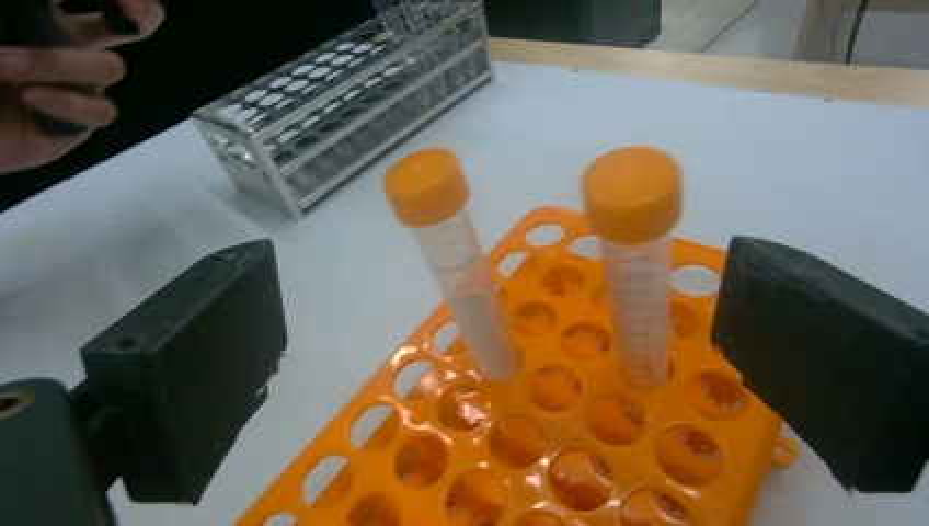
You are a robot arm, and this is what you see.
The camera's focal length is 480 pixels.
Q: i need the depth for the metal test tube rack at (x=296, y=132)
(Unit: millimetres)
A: 356
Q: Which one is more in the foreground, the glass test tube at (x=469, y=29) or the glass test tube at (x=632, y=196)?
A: glass test tube at (x=632, y=196)
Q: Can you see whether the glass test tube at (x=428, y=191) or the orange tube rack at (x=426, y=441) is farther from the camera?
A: orange tube rack
